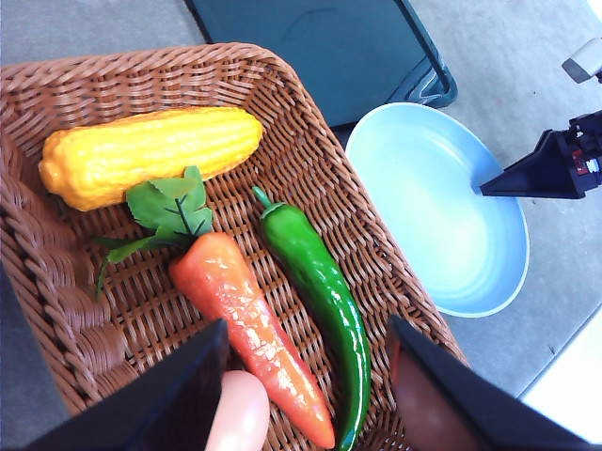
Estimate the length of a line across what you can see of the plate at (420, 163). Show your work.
Physical size ≈ 20.5 cm
Edge pixels: (389, 103), (507, 304)
Size in pixels = √((507 − 389)² + (304 − 103)²) = 233 px
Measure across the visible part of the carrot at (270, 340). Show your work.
Physical size ≈ 12.5 cm
Edge pixels: (191, 247), (327, 408)
Size in pixels = √((327 − 191)² + (408 − 247)²) = 211 px
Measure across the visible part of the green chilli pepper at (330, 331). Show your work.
Physical size ≈ 14.3 cm
Edge pixels: (288, 205), (362, 423)
Size in pixels = √((362 − 288)² + (423 − 205)²) = 230 px
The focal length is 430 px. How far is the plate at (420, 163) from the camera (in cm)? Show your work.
Distance from the camera = focal length × physical size / size in pixels = 430 × 20.5 / 233 = 37.8 cm
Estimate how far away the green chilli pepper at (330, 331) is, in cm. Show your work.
Distance from the camera = focal length × physical size / size in pixels = 430 × 14.3 / 230 = 26.7 cm
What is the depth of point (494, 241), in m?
0.413
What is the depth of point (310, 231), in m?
0.277
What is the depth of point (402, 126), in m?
0.414
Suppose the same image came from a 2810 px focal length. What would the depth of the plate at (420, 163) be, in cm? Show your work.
Distance from the camera = focal length × physical size / size in pixels = 2810 × 20.5 / 233 = 247.2 cm
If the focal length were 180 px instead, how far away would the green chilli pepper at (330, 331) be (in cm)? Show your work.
Distance from the camera = focal length × physical size / size in pixels = 180 × 14.3 / 230 = 11.2 cm
